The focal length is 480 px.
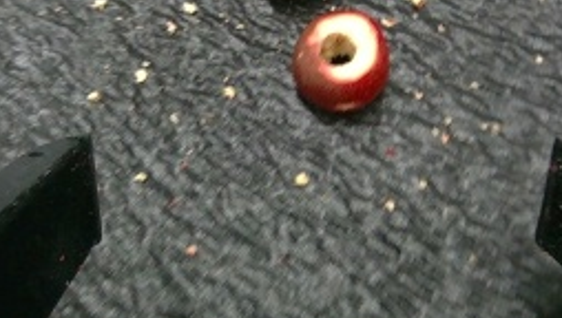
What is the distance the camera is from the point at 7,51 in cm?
15.6

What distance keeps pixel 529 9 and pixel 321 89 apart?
69mm

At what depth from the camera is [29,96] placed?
154 millimetres

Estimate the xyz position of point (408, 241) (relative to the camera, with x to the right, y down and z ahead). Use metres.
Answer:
(0.034, 0.022, 0.132)

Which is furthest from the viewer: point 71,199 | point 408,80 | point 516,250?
point 408,80

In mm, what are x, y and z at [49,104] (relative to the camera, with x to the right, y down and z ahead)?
(-75, -18, 154)

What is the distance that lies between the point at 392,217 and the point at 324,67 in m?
0.046

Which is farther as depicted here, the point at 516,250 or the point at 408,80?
the point at 408,80

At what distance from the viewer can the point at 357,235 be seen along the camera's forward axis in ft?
0.443

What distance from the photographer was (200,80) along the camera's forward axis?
0.156 m

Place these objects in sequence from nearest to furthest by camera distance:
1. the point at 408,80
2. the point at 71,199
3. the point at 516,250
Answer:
the point at 71,199 → the point at 516,250 → the point at 408,80

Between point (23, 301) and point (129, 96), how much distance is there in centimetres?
9.9

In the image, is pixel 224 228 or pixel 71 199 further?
pixel 224 228

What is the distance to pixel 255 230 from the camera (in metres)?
0.139

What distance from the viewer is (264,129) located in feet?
0.489

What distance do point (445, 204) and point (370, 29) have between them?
5.3 centimetres

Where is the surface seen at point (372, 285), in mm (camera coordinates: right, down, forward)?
(24, 33, 129)

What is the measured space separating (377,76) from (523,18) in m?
0.051

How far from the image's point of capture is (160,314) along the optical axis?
0.132 metres

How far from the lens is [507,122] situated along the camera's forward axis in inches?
5.38

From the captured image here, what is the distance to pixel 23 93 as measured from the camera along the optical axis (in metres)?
0.154

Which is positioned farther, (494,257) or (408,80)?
(408,80)
